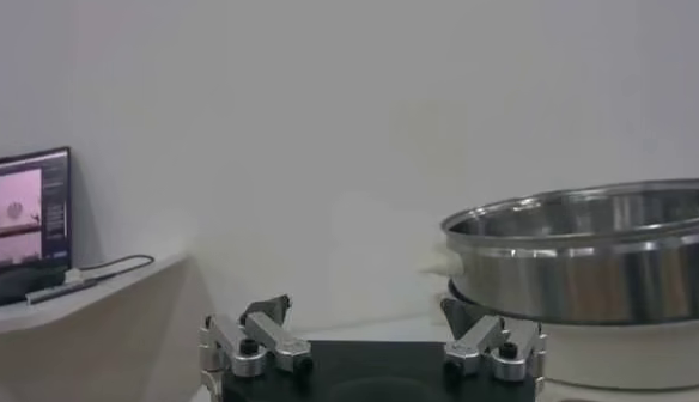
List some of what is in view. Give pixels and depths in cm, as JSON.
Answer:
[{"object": "steamer", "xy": [602, 261], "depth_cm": 29.8}]

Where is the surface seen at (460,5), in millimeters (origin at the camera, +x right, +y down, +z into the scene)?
(200, -354, 713)

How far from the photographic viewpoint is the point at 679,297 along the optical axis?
283 mm

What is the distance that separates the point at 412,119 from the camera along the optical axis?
74.0cm

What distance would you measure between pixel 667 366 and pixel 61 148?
1.020 meters

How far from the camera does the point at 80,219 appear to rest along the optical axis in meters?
0.832

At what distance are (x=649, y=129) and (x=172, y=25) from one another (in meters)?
0.914

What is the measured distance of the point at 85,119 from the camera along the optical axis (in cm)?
82.3

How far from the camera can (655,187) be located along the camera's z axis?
47.2 cm

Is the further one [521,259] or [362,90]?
[362,90]

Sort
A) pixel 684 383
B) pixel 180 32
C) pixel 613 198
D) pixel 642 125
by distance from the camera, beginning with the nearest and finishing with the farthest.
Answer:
pixel 684 383 → pixel 613 198 → pixel 642 125 → pixel 180 32

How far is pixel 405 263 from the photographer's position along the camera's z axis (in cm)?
76.1

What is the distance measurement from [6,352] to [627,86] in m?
1.373

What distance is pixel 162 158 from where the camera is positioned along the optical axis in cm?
80.7

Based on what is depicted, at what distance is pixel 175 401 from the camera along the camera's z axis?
0.836 meters

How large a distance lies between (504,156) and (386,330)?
1.281 ft

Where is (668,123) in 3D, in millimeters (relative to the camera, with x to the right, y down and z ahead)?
(558, -135, 681)

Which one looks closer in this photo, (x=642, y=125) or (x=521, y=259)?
(x=521, y=259)
